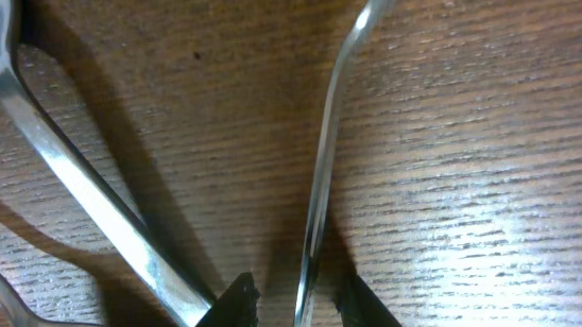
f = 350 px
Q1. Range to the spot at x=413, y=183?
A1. 8.5 cm

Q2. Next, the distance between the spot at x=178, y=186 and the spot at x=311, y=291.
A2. 4.7 cm

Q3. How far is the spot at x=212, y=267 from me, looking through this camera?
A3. 9.9 cm

